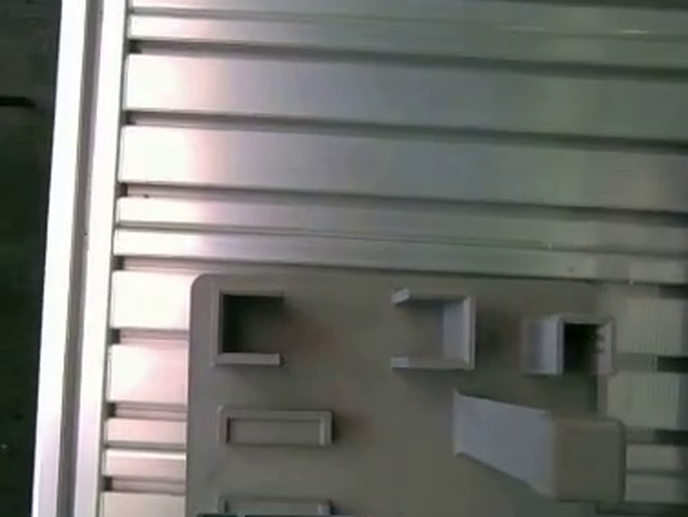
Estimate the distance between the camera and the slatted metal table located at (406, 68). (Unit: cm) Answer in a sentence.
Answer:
Measured from the camera, the slatted metal table located at (406, 68) is 41.6 centimetres away.
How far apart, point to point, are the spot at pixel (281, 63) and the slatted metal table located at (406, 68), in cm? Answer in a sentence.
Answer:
The real-world distance between the spot at pixel (281, 63) and the slatted metal table located at (406, 68) is approximately 6.8 centimetres.
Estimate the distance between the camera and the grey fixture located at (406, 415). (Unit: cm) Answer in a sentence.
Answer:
The camera depth at the grey fixture located at (406, 415) is 38.5 centimetres.
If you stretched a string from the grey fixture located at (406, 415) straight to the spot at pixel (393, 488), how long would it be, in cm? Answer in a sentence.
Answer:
In the real scene, the grey fixture located at (406, 415) and the spot at pixel (393, 488) are separated by 3.9 centimetres, point to point.
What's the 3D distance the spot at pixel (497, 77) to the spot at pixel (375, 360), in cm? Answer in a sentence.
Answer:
The vector from the spot at pixel (497, 77) to the spot at pixel (375, 360) has a length of 17.0 centimetres.
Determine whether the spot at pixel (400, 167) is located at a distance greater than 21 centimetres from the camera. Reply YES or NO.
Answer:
YES
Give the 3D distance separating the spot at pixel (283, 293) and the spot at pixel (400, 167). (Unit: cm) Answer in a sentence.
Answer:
Between the spot at pixel (283, 293) and the spot at pixel (400, 167), the distance is 9.5 centimetres.
